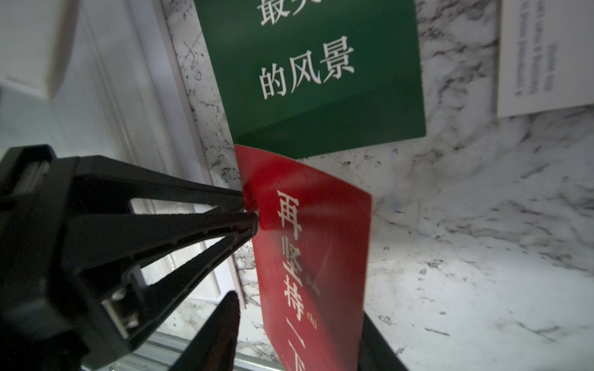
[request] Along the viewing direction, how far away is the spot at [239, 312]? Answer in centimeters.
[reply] 9.8cm
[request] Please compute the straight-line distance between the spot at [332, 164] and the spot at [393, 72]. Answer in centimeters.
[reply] 4.7cm
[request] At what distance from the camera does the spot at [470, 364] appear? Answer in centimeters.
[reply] 12.9cm
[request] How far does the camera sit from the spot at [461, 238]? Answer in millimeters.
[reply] 109mm
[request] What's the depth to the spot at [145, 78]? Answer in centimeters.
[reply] 13.5cm
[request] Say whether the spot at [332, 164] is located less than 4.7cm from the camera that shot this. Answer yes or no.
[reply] no
